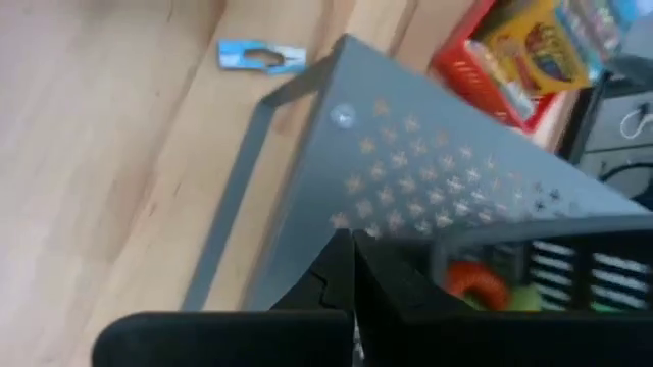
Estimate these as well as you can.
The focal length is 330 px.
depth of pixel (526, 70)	29 centimeters
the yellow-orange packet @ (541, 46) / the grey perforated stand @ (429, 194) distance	23 centimeters
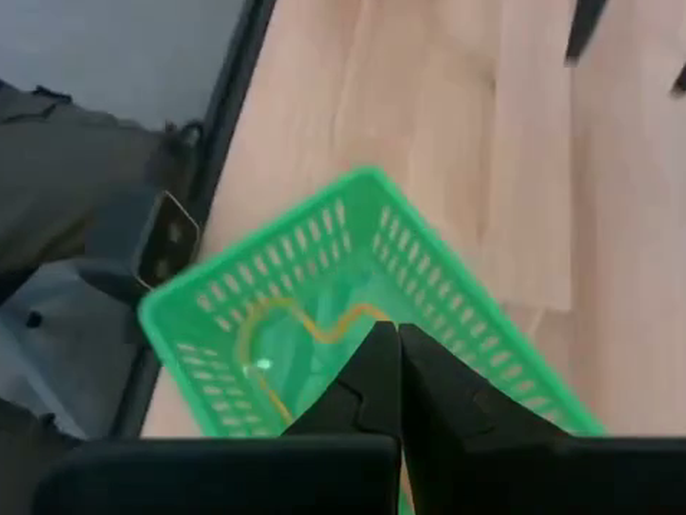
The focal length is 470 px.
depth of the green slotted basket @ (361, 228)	22 centimeters
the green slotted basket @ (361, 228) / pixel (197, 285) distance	8 centimeters
